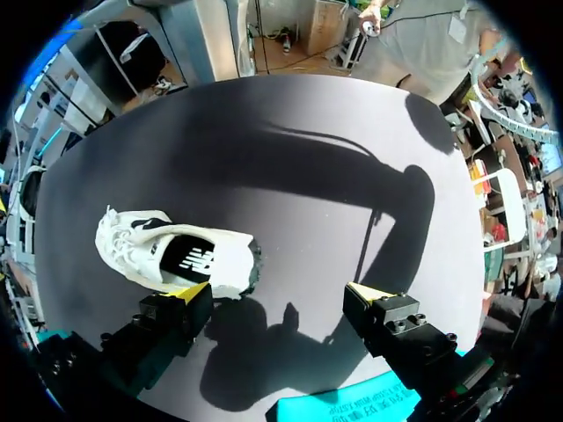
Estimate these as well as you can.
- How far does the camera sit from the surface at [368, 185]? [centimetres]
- 28.5 centimetres
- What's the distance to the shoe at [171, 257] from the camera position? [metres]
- 0.208 metres
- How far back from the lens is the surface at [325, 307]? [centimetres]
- 24.4 centimetres
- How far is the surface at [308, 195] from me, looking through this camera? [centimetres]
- 27.7 centimetres
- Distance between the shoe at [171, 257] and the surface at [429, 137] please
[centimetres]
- 58.5 centimetres
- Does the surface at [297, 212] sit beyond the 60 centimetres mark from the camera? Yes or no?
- no
